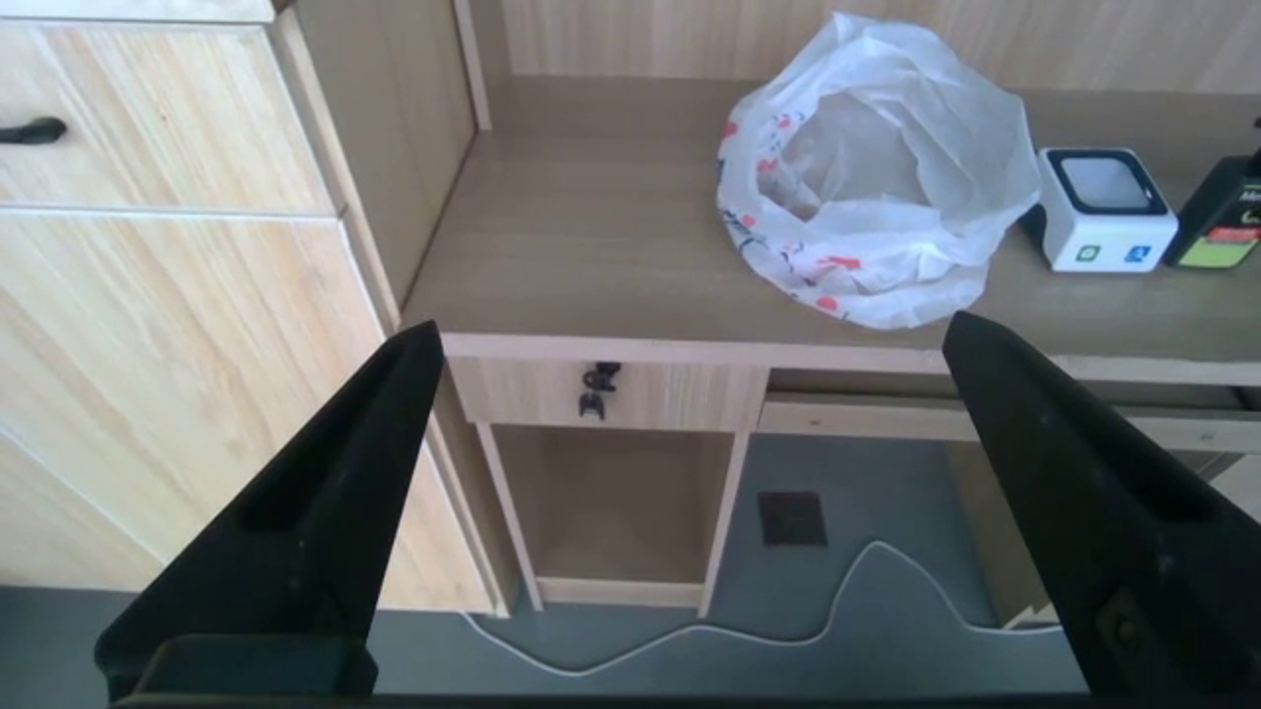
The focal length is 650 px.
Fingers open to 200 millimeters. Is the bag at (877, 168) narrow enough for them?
no
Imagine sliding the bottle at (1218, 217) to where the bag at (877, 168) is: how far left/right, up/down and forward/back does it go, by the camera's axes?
258 millimeters to the left, then 76 millimeters up, then 105 millimeters forward
